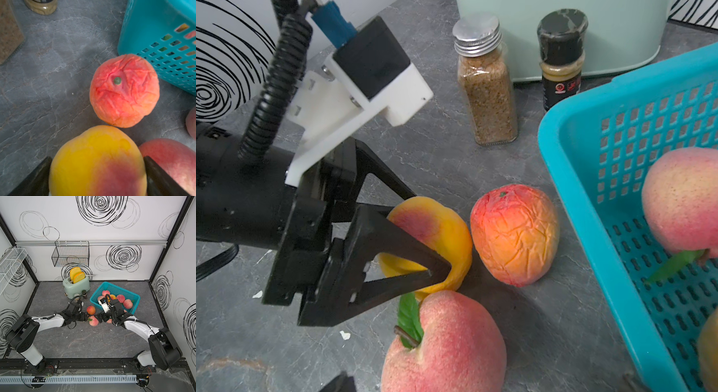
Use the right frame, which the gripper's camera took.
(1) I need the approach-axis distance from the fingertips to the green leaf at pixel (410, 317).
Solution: Something like 0.071 m.
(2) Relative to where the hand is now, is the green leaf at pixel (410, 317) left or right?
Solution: I'm going with left.
